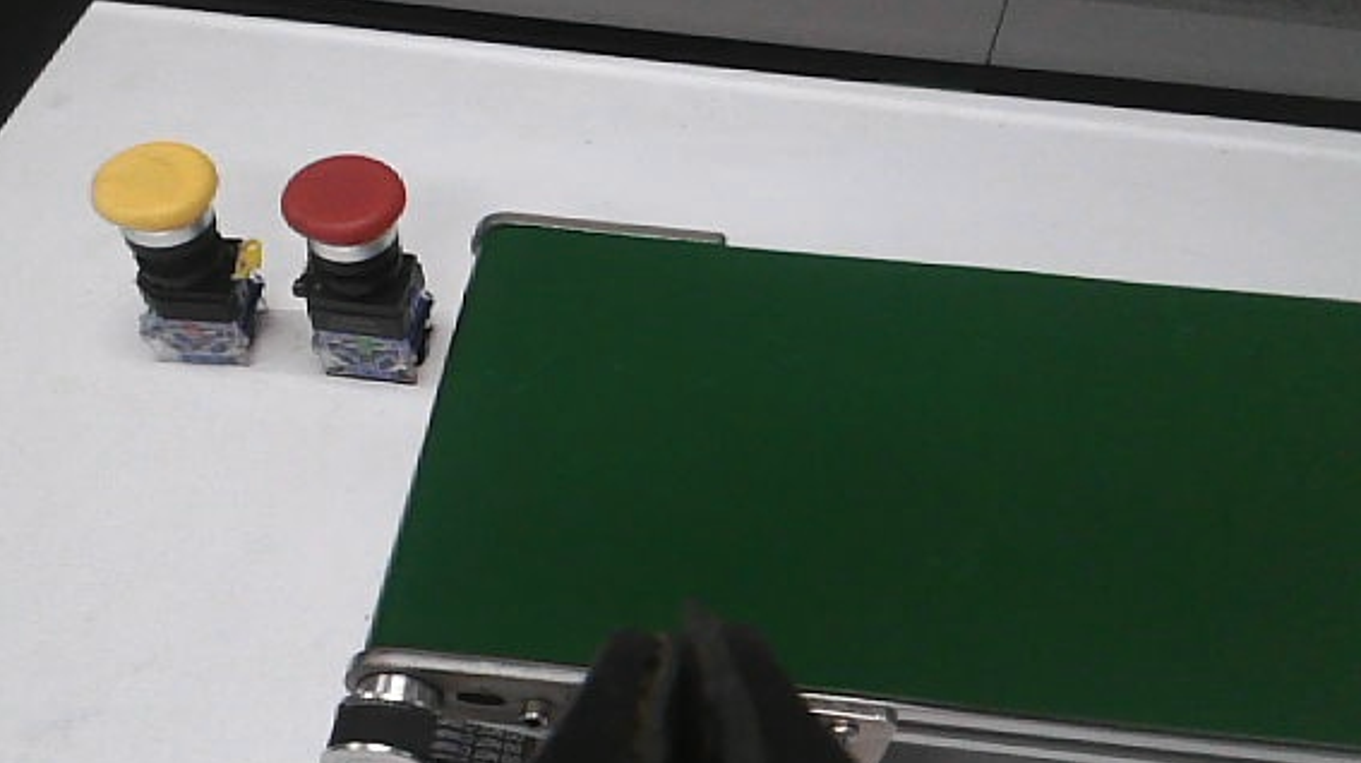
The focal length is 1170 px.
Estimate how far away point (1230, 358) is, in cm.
35.1
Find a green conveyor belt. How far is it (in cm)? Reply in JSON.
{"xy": [1074, 500], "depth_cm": 31.8}
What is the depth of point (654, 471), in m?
0.320
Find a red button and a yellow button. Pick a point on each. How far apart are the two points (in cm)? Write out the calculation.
Red button: at (344, 200), depth ≈ 36.9 cm
Yellow button: at (157, 188), depth ≈ 37.0 cm
Offset in the image plane ≈ 5.8 cm
Depth offset = 37.0 - 36.9 = 0.1 cm
Distance = √(offset in the image plane² + depth offset²) = √(5.8² + 0.1²) = 5.8 cm
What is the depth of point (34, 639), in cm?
35.6
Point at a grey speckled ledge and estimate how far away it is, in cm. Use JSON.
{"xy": [1299, 3], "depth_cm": 48.4}
